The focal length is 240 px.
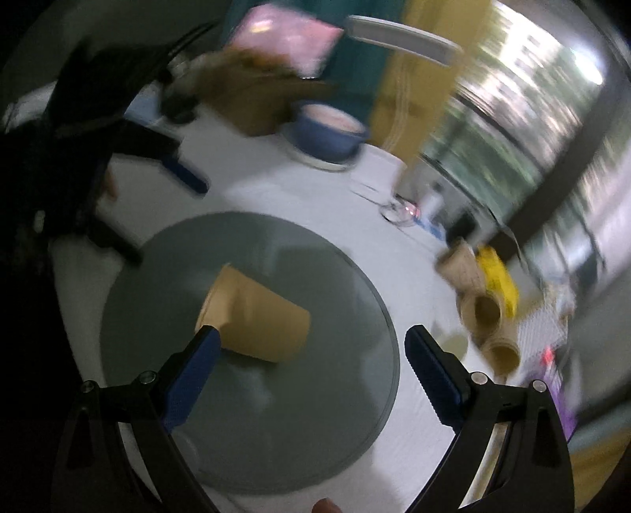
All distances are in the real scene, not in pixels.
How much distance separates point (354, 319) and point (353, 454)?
147 mm

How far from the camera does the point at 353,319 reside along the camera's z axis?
264 mm

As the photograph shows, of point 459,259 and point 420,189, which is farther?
point 420,189

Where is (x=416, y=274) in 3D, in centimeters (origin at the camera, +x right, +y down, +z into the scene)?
(16.5, 2.5, 36.0)

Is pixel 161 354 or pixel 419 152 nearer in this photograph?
pixel 161 354

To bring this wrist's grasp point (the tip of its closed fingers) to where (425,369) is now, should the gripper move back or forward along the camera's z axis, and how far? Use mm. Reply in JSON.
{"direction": "back", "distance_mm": 45}

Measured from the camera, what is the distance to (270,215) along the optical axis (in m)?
0.32

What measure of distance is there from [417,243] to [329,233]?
18.5 cm

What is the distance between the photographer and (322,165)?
44.1cm

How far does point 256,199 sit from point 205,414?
27.5 cm

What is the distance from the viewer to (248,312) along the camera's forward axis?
0.516ft

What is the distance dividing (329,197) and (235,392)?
326 mm

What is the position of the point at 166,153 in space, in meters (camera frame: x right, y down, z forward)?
(-0.124, -0.090, 0.167)

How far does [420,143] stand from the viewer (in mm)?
404

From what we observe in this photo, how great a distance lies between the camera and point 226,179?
1.109ft

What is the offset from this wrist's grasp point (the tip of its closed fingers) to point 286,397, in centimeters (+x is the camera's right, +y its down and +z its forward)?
(-2.3, 8.4, 5.7)

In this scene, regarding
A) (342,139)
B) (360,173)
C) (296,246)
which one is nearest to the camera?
(296,246)

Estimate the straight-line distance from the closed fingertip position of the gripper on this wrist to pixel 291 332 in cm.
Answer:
5.5

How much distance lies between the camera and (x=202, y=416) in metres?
0.15

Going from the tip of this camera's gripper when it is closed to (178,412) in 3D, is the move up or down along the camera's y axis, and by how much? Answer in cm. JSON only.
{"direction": "down", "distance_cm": 1.8}

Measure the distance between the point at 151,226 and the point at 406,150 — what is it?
460 mm

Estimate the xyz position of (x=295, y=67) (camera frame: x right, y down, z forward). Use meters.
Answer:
(-0.034, -0.411, 0.404)

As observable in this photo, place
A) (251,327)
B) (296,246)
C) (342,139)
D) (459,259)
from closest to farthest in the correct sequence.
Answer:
1. (251,327)
2. (296,246)
3. (459,259)
4. (342,139)

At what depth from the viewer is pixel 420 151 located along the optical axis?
1.367 feet

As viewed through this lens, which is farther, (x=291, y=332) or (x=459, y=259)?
(x=459, y=259)

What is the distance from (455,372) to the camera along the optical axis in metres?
0.07

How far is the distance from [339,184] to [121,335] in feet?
1.37
